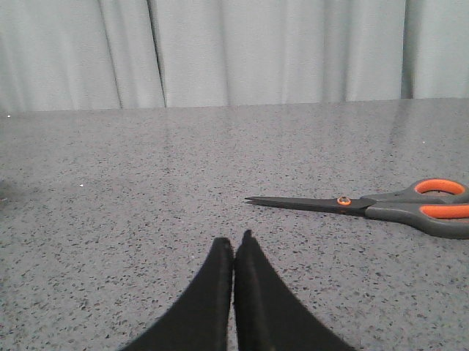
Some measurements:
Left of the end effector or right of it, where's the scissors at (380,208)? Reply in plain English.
To bring the tool in line with the scissors at (380,208), nudge it right.
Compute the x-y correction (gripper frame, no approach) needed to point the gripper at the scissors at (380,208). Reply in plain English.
To center the scissors at (380,208) on the tool axis, the gripper moves 116mm to the right and 62mm down.
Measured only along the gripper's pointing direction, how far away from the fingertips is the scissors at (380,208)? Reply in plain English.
The along-axis distance from the fingertips to the scissors at (380,208) works out to 153mm.
